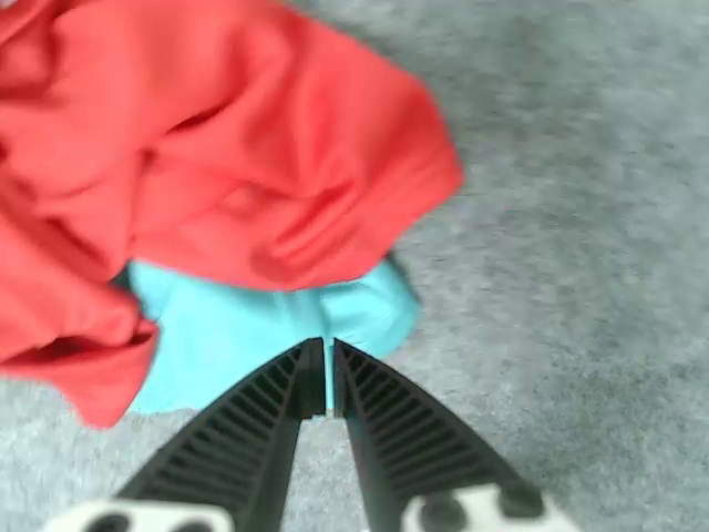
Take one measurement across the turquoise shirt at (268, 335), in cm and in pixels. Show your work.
True size ≈ 11.3 cm
Opposite edges: (159, 338), (409, 332)
Size in the image = √((409 - 159)² + (338 - 332)²) = 250 px
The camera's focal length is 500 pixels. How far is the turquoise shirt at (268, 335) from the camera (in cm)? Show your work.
Distance from the camera = focal length × true size / size in the image = 500 × 11.3 / 250 = 22.6 cm
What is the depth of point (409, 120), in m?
0.204
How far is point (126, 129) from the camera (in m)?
0.159
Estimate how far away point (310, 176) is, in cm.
19.7
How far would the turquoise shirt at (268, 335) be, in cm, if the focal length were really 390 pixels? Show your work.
Distance from the camera = focal length × true size / size in the image = 390 × 11.3 / 250 = 17.6 cm
